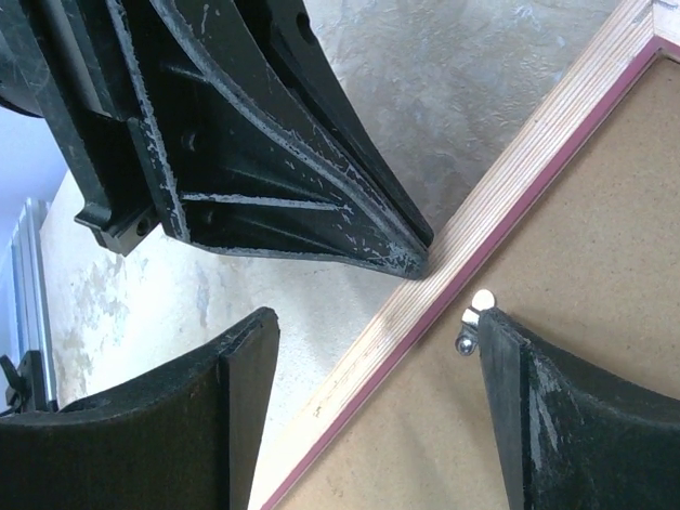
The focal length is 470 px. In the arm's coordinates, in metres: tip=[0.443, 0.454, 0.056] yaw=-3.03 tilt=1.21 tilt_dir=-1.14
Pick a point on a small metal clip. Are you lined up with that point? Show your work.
Small metal clip: pixel (473, 322)
Where the gripper would land if lowered straight down: (412, 319)
Error right in the picture ~ 0.019 m
Error up in the picture ~ -0.001 m
Picture right, in the arm's axes = (cos(yaw), sin(yaw)) = (cos(-3.03), sin(-3.03)) = (-0.994, -0.111)
Picture up, in the arm's axes = (-sin(yaw), cos(yaw)) = (0.111, -0.994)
Move = error right * picture right + error up * picture up = 0.019 * (-0.994, -0.111) + (-0.001) * (0.111, -0.994) = (-0.019, -0.001) m
New position = tip + move = (0.443, 0.454) + (-0.019, -0.001) = (0.424, 0.453) m
Length of the move = sqrt((-0.019)**2 + (-0.001)**2) = 0.019 m
Lined up (within 0.02 m)? 0.019 < 0.02, so yes
